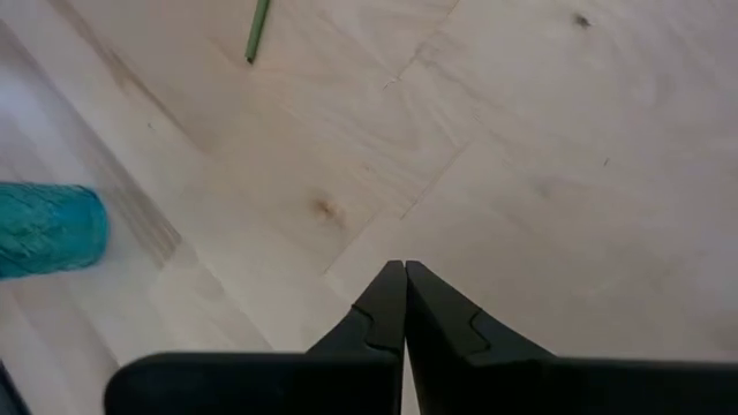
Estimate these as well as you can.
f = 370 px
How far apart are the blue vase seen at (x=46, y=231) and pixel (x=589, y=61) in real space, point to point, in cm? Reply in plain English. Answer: The segment joining the blue vase seen at (x=46, y=231) and pixel (x=589, y=61) has a length of 27.9 centimeters.
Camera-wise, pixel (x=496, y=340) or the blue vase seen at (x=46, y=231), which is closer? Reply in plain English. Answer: In this photo, of pixel (x=496, y=340) and the blue vase seen at (x=46, y=231), the one closer to the camera is pixel (x=496, y=340).
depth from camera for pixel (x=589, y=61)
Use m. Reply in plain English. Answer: Pixel (x=589, y=61) lies at roughly 0.138 meters from the camera.
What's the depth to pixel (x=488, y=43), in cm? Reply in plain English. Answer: The distance from the camera to pixel (x=488, y=43) is 15.1 centimeters.
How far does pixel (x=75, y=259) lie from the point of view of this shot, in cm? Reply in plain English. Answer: In this image, the depth of pixel (x=75, y=259) is roughly 22.0 centimeters.
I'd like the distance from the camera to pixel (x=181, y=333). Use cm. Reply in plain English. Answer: From the lens, pixel (x=181, y=333) is about 21.1 centimeters away.
